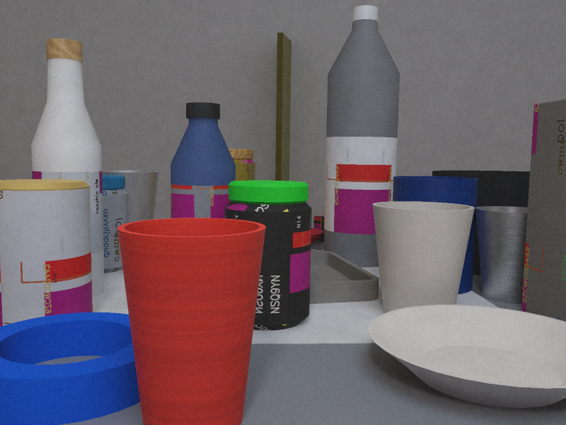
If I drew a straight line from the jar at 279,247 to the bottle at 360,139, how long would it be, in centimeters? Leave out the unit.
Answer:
27.6
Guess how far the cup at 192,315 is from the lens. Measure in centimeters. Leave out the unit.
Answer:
23.8
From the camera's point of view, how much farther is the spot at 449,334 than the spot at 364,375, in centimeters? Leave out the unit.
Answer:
5.1
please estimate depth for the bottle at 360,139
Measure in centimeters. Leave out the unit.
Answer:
63.8
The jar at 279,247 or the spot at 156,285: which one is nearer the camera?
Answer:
spot at 156,285
